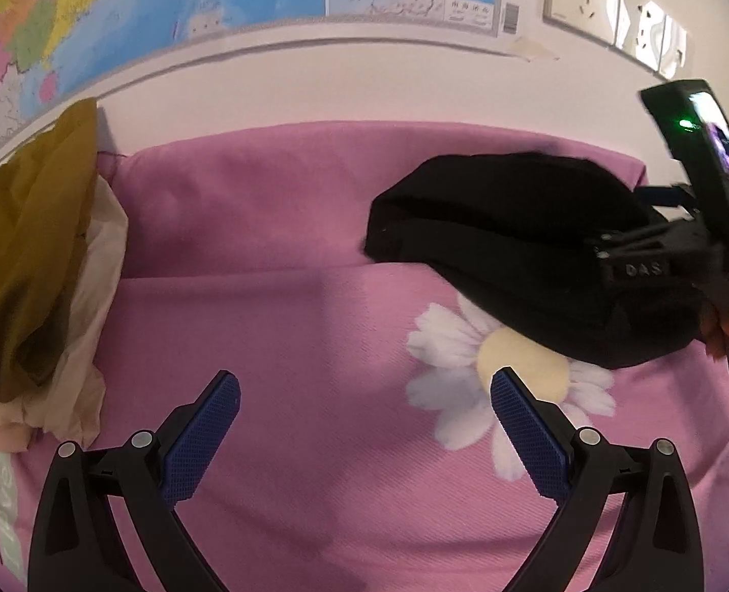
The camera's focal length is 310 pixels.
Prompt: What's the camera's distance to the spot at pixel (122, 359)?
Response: around 6.0 inches

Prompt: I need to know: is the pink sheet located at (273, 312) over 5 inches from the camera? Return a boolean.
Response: true

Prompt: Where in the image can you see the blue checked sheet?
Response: can't see any blue checked sheet

